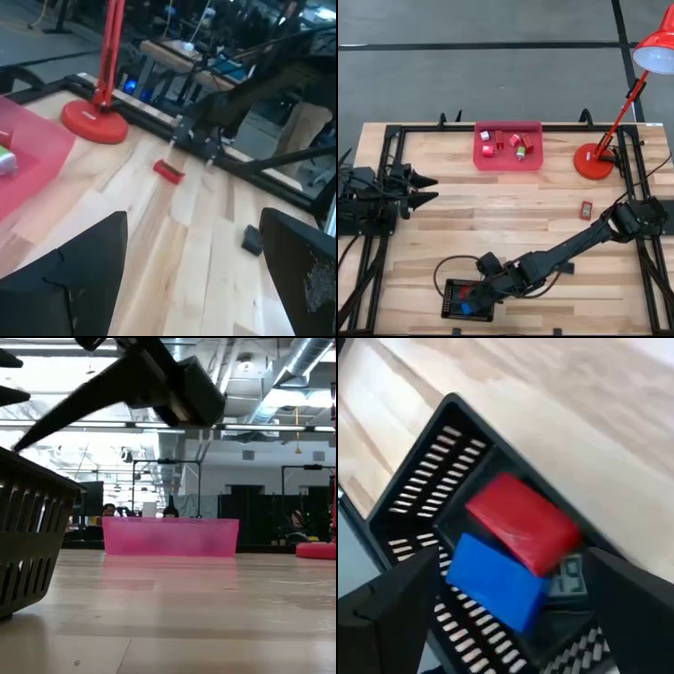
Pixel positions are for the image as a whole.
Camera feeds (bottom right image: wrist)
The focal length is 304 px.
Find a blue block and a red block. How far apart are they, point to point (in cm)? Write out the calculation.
Blue block: pixel (497, 583), depth ≈ 18.2 cm
Red block: pixel (522, 525), depth ≈ 17.0 cm
Offset in the image plane ≈ 3.8 cm
Depth offset = 18.2 - 17.0 = 1.2 cm
Total distance = sqrt(offset in the image plane^2 + depth offset^2) = sqrt(3.8^2 + 1.2^2) = 4.0 cm
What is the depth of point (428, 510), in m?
0.232
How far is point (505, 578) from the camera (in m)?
0.180
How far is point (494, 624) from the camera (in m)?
0.199
